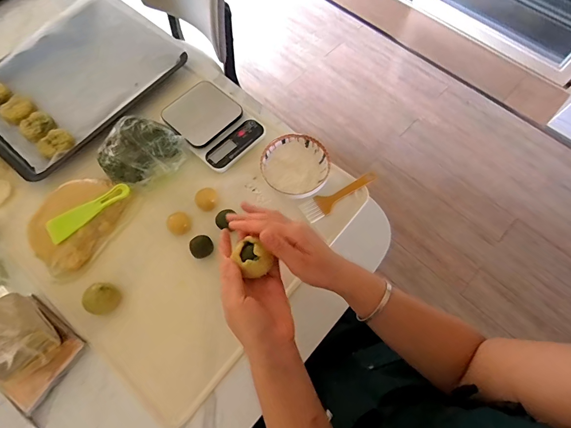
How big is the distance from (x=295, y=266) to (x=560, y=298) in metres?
1.364

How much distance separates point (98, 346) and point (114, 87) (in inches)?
19.74

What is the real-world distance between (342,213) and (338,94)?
121.5 centimetres

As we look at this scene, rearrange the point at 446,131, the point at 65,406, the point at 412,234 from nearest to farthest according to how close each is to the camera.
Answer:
the point at 65,406
the point at 412,234
the point at 446,131

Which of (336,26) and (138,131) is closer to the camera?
(138,131)

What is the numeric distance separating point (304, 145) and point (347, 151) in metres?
0.994

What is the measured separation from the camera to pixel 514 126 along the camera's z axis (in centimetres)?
150.0

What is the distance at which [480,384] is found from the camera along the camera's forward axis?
0.359 m

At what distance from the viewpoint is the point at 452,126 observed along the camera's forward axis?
1.549 metres

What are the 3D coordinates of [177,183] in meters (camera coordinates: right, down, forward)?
(-0.197, -0.055, 0.590)

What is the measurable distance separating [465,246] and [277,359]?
3.965 ft

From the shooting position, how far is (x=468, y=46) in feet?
5.894

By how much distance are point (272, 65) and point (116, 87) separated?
1.159 metres

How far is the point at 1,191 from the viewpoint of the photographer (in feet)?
1.922

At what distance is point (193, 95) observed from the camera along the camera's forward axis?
625mm

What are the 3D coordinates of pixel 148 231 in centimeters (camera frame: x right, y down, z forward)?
(-23.5, 2.9, 55.7)

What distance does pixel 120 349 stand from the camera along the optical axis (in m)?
0.484

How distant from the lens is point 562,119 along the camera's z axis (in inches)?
56.91

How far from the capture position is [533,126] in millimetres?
1517

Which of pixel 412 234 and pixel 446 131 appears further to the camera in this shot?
pixel 446 131

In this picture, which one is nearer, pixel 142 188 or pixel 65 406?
pixel 65 406

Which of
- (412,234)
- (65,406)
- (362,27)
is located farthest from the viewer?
(362,27)

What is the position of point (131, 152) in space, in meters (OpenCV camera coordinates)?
(-0.254, -0.102, 0.537)
